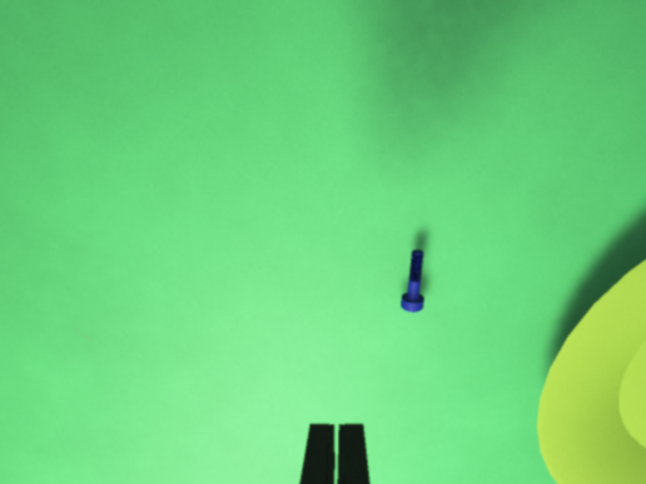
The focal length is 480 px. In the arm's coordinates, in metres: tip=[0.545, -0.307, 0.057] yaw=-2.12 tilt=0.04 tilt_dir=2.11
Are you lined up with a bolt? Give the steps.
Bolt: pixel (413, 294)
Going straight down, the gripper lands at: (343, 310)
Offset right in the image ≈ 0.029 m
Offset up in the image ≈ 0.013 m
Image right, in the arm's axes = (cos(yaw), sin(yaw)) = (cos(-2.12), sin(-2.12)) = (-0.522, -0.853)
Image up, in the arm's axes = (-sin(yaw), cos(yaw)) = (0.853, -0.522)
Move = offset right × image right + offset up × image up = 0.029 × (-0.522, -0.853) + 0.013 × (0.853, -0.522) = (-0.004, -0.032) m
New position = tip + move = (0.545, -0.307) + (-0.004, -0.032) = (0.541, -0.339) m
Length of the move = √((-0.004)² + (-0.032)²) = 0.032 m
Lined up (within 0.02 m)? 0.032 ≥ 0.02, so no
